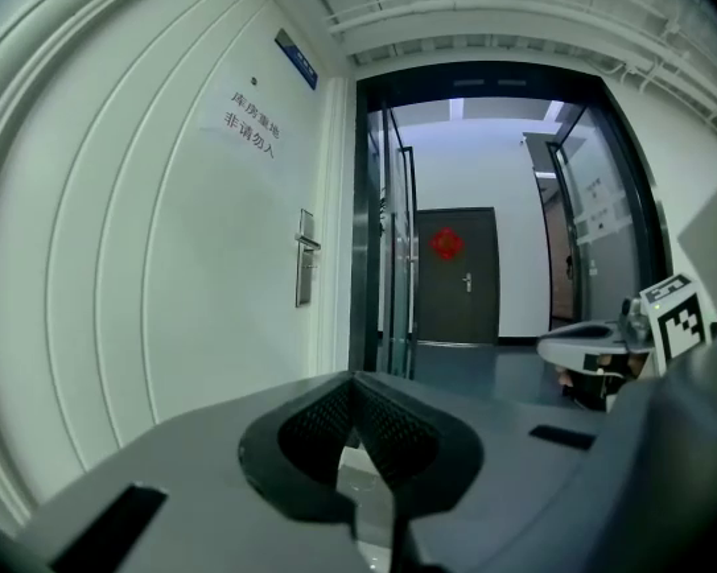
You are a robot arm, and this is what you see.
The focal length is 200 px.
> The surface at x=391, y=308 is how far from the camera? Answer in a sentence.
The estimated depth of the surface at x=391, y=308 from the camera is 99 cm.
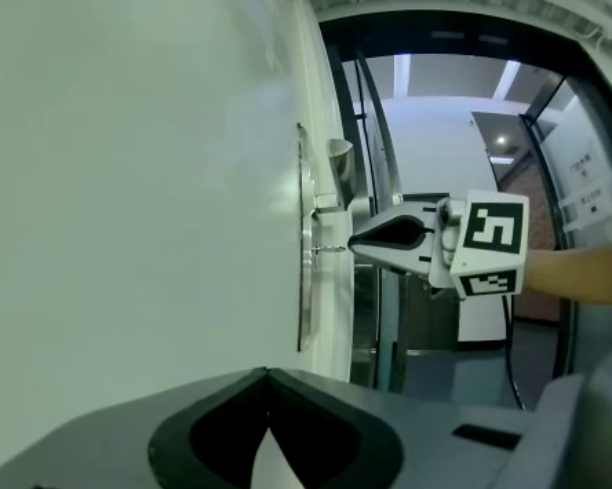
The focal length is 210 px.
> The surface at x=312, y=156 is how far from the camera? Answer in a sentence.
The estimated depth of the surface at x=312, y=156 from the camera is 35 cm.
